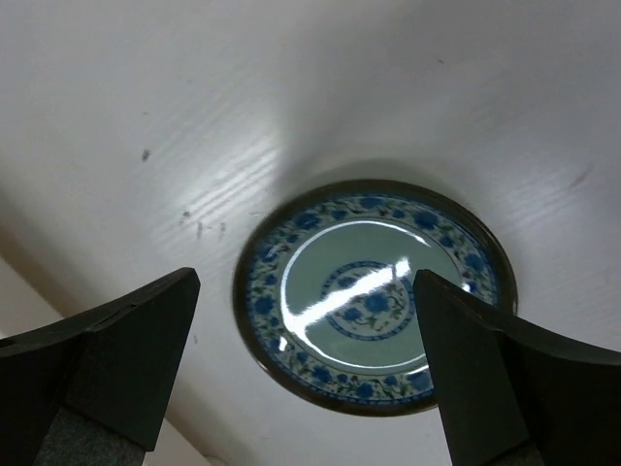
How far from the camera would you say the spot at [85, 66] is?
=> 7.4 inches
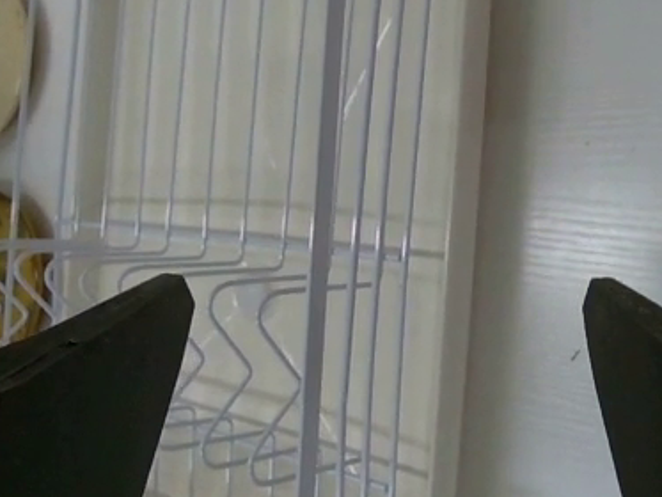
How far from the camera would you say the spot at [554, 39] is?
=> 13.0 inches
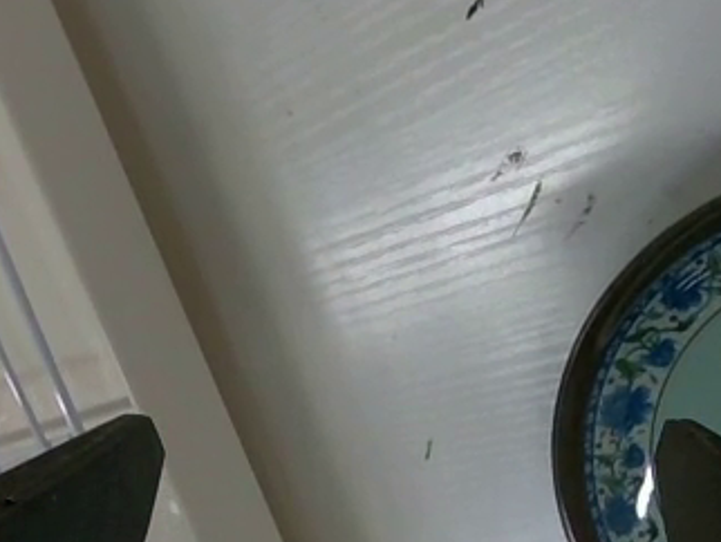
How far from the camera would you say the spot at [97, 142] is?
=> 10.1 inches
